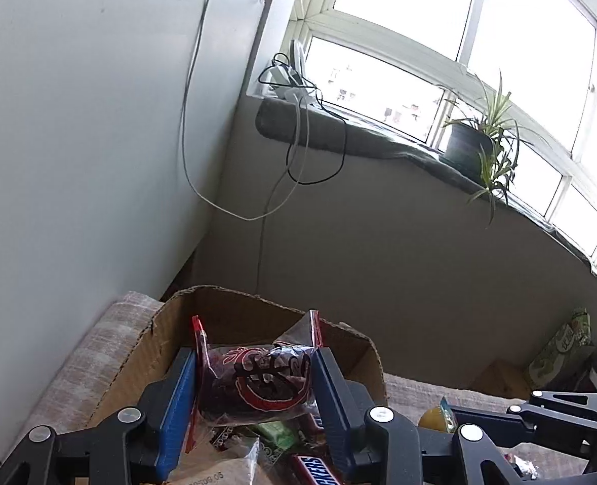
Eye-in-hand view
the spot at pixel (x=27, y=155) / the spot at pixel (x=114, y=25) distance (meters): 0.107
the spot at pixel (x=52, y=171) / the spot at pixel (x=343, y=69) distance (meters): 1.333
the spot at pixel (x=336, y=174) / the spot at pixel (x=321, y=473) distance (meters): 0.542
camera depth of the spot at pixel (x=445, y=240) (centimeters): 66.0
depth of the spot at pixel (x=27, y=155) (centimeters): 11.8
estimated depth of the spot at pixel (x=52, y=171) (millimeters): 145
